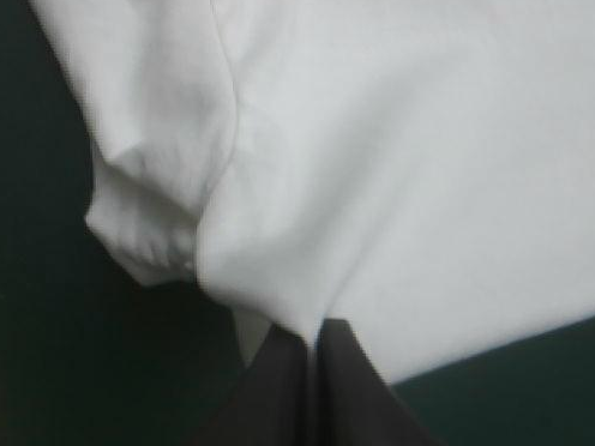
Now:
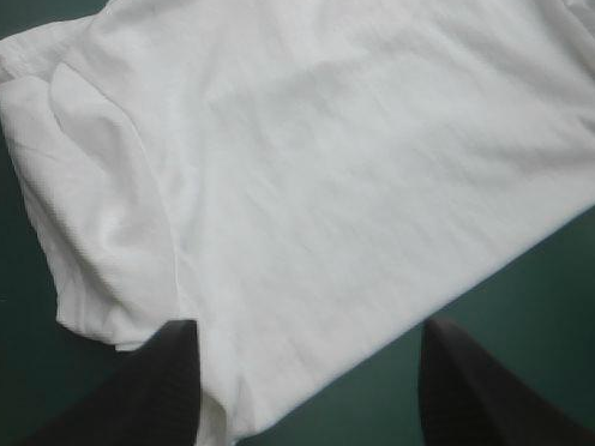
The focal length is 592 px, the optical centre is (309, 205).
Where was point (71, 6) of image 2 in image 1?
out of view
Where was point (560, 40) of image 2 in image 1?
out of view
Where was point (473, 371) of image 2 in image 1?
on the gripper
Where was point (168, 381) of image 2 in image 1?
on the gripper
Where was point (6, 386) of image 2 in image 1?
out of view
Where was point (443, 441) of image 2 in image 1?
on the gripper
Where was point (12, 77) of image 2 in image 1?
out of view
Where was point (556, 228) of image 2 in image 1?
out of view
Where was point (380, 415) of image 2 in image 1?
out of view
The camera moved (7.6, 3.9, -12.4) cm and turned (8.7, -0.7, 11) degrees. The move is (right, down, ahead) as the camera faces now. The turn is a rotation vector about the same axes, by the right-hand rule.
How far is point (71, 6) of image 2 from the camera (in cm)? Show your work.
Same point in image 1: out of view, so can't triangulate
Depth ~ 40.4 cm
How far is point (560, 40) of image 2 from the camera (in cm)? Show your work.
Same point in image 1: out of view, so can't triangulate
Depth ~ 44.1 cm
